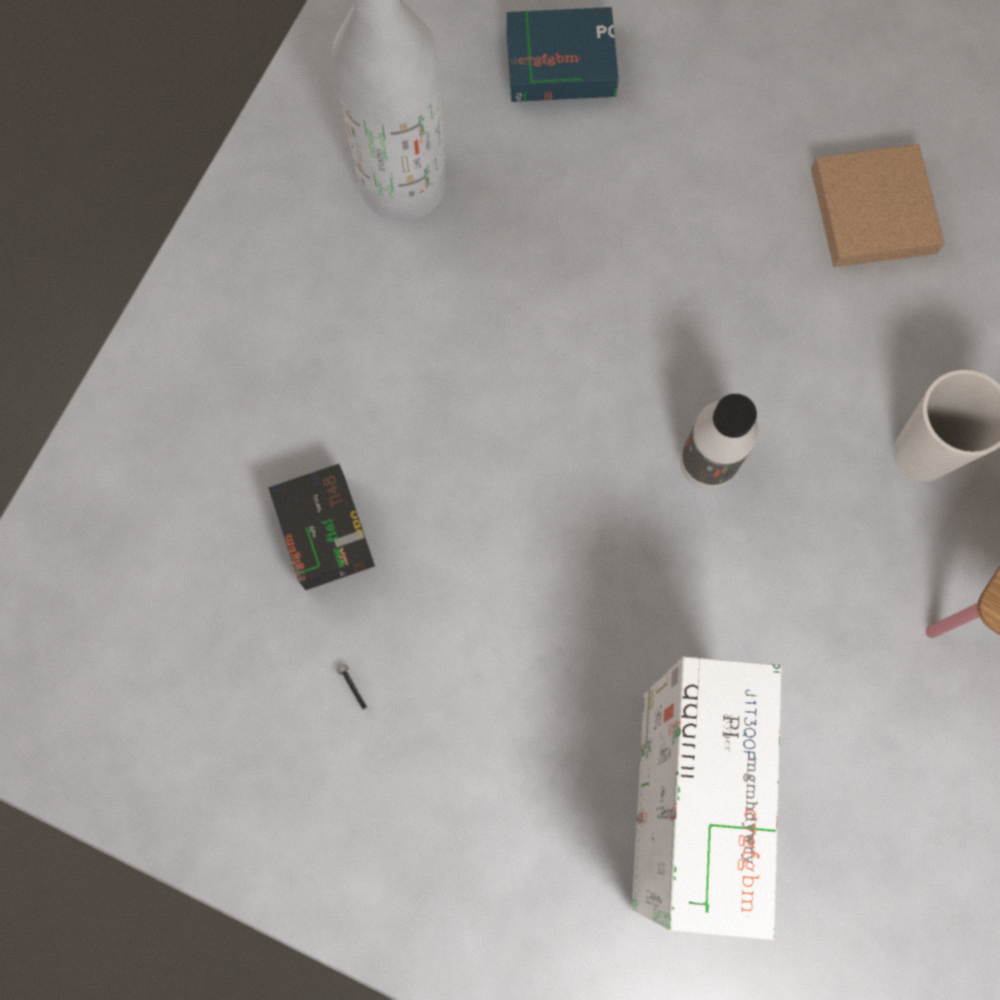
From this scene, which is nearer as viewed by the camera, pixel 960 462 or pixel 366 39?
pixel 366 39

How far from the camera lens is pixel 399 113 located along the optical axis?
920mm

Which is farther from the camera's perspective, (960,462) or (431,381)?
(431,381)

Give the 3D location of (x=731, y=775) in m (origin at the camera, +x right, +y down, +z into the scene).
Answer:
(0.139, 0.165, 0.750)

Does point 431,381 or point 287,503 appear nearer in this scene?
point 287,503

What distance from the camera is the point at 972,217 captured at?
1.081 metres

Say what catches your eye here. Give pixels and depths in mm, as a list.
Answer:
- bottle (719, 442): 922 mm

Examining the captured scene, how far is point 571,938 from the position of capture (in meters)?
0.927

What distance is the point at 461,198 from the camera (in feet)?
3.556

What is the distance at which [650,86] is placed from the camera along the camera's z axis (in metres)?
1.113

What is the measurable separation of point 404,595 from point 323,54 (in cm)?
49.8

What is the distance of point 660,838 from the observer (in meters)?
0.803

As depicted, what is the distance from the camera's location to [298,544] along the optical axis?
0.965 meters

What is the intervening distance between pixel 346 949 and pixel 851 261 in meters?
0.687

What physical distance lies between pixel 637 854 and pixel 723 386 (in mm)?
384

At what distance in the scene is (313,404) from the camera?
3.394 feet

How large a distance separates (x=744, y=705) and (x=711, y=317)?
1.336 ft

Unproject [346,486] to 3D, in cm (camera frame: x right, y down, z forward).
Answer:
(-12.0, -1.1, 97.7)
